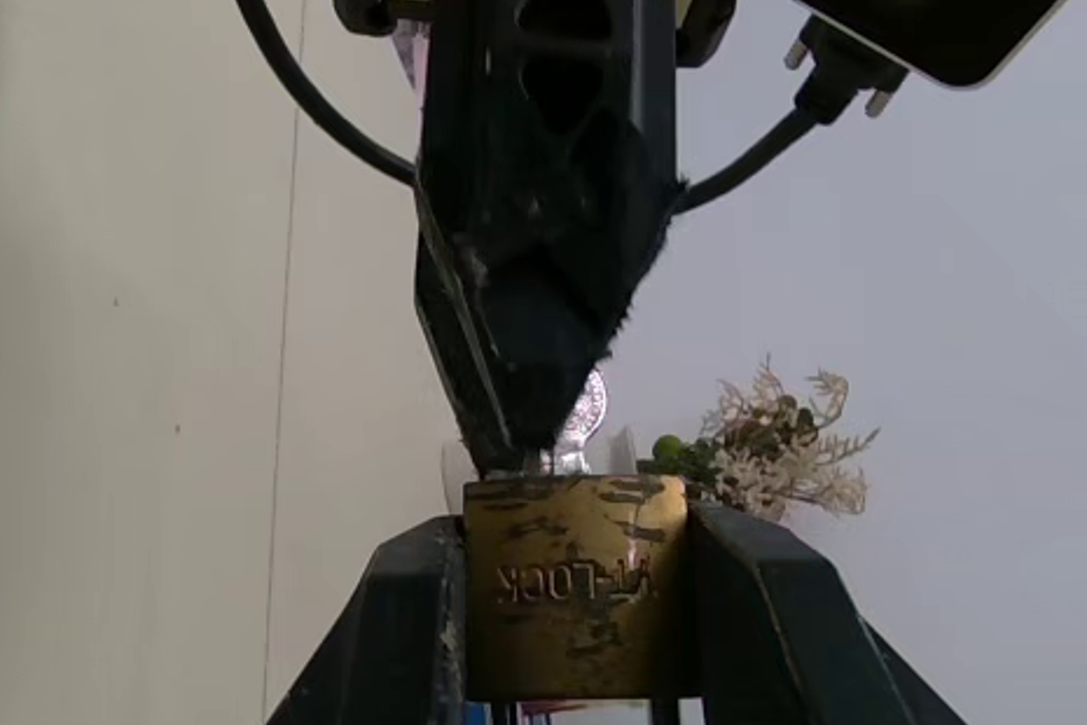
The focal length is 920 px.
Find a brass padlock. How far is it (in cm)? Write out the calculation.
Location: (580, 578)
Edges: (578, 479), (582, 699)
Size in pixels = √((582 - 578)² + (699 - 479)²) = 220 px
Actual size ≈ 2.2 cm
Distance from the camera = focal length · actual size / size in pixels = 920 · 2.2 / 220 = 9.2 cm
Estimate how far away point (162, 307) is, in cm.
31.3
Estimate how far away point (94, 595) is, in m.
0.249
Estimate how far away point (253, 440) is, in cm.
37.0
